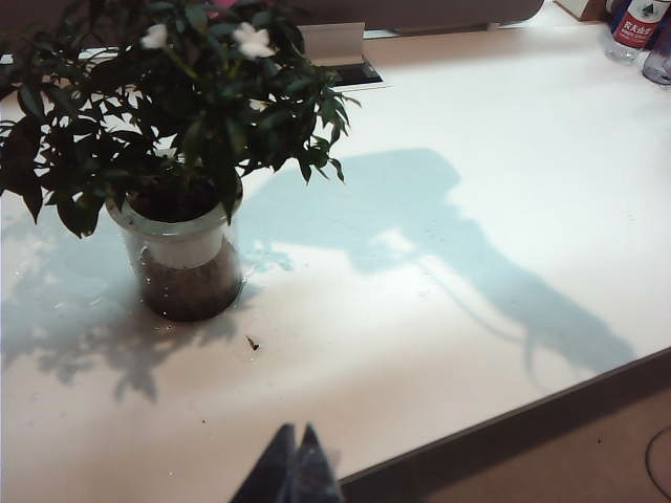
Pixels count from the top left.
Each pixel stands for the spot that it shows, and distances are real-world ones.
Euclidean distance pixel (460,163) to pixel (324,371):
394 millimeters
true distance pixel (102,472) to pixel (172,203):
224 millimeters
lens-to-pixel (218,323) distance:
484 millimeters
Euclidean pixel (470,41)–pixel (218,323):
790 millimeters
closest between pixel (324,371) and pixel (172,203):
Pixel (172,203)
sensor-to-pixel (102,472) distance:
384 millimeters
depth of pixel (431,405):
457 millimeters
